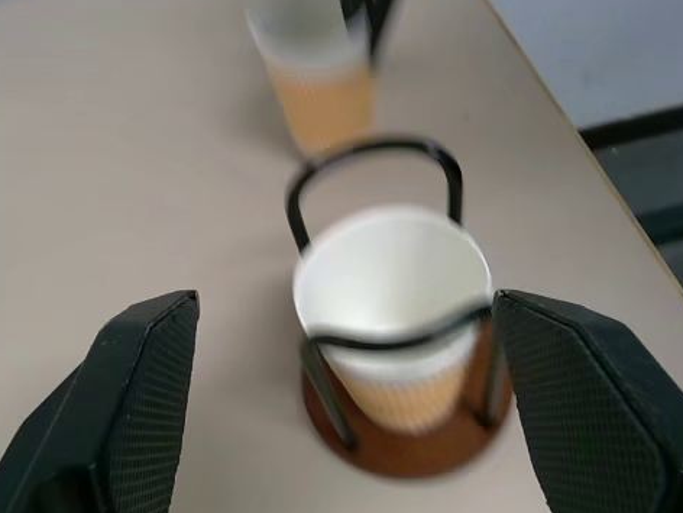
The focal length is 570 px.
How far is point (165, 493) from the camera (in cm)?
8.0
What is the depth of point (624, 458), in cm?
6.4
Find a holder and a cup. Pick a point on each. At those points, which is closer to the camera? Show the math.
Holder: pixel (484, 412), depth ≈ 27.0 cm
Cup: pixel (333, 105), depth ≈ 33.9 cm
Depths: 27.0 < 33.9
Closer to the camera: holder
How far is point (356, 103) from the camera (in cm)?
34.7
